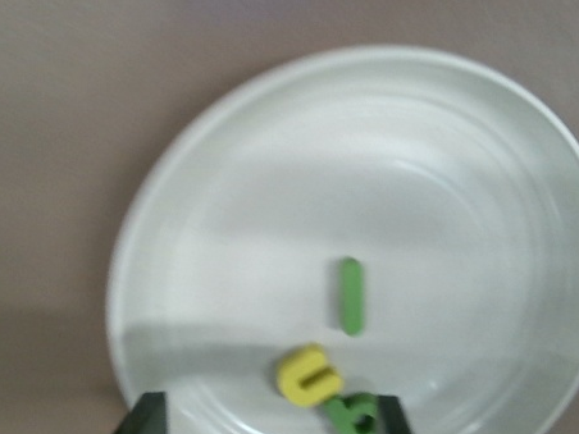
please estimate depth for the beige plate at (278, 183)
190 millimetres
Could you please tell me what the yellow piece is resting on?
The yellow piece is on the white plate.
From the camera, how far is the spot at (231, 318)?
201 millimetres
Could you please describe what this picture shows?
A round whitish plate sits on a brownish surface, holding a green bar-shaped piece, a yellow curved piece and another green piece, with dark gripper tips visible at the bottom edge.
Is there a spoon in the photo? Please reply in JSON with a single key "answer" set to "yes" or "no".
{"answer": "no"}
